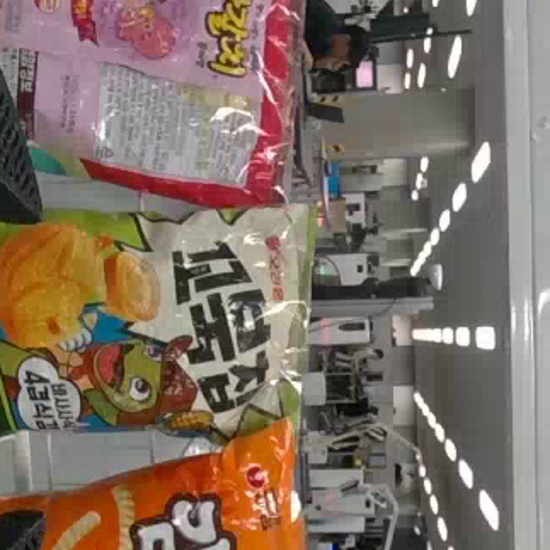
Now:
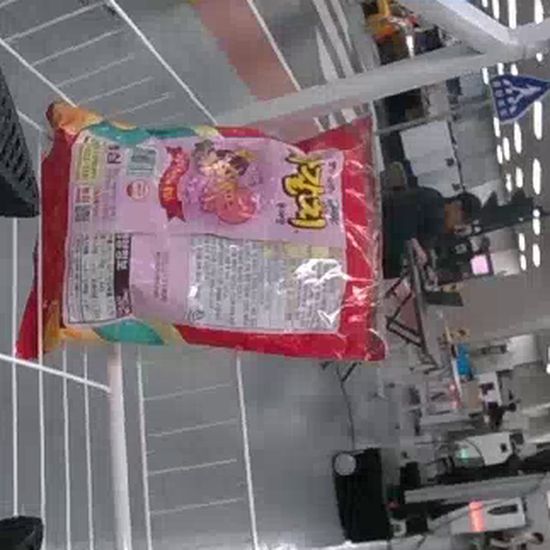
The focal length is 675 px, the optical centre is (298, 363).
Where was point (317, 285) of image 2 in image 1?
[229, 137]
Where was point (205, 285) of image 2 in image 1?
[115, 121]
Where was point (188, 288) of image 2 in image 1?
[97, 123]
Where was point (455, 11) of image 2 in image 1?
out of view
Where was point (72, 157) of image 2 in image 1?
out of view
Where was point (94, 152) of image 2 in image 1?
out of view
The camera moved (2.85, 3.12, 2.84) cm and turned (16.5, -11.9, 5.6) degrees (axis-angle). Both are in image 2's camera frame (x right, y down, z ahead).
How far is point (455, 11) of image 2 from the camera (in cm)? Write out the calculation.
In image 1: out of view, so can't triangulate
Estimated depth ≈ 39.1 cm
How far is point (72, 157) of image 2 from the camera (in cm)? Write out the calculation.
In image 1: out of view, so can't triangulate
Estimated depth ≈ 42.5 cm
